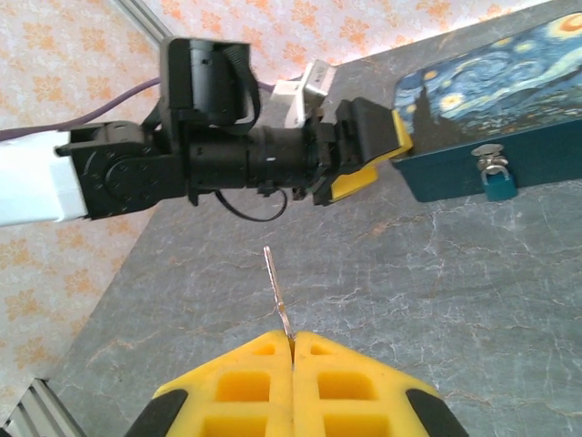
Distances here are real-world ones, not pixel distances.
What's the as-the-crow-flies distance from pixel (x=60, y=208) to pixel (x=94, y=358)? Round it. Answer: approx 45 centimeters
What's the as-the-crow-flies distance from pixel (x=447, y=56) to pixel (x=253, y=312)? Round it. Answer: approx 44 centimeters
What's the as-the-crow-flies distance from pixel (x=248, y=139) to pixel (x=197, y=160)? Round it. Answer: approx 5 centimeters
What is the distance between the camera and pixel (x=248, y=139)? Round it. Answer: Looks like 30 centimeters.
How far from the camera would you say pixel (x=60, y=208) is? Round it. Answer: It's roughly 25 centimeters from the lens.
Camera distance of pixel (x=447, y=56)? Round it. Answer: 49 centimeters, roughly.
